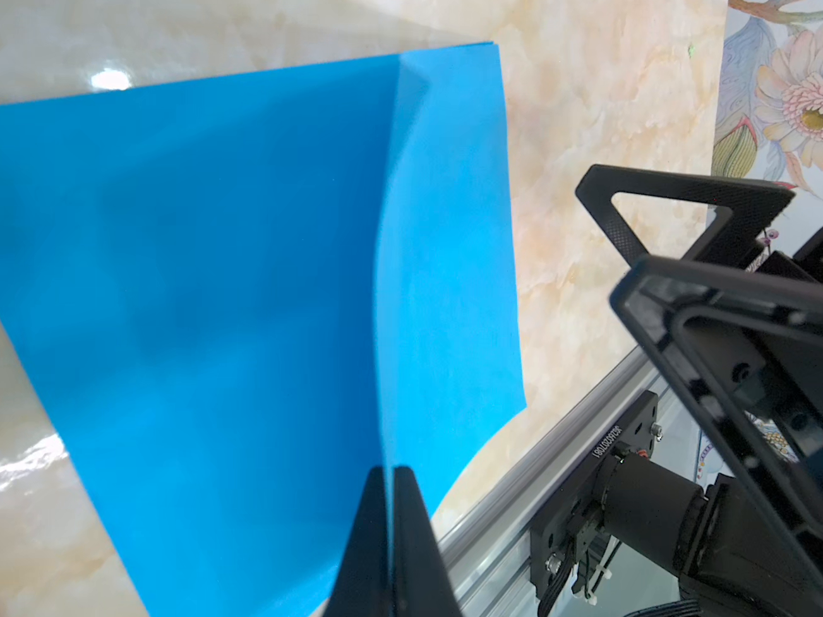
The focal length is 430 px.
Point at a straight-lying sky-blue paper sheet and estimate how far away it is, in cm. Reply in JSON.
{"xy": [240, 247], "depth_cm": 13.2}
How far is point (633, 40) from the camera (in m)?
0.284
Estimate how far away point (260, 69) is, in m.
0.129
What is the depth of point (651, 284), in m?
0.099
